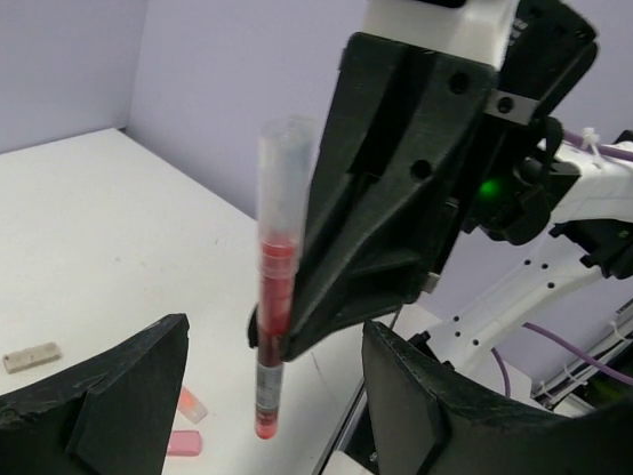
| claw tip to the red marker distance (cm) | 7 |
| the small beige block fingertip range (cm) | 45 |
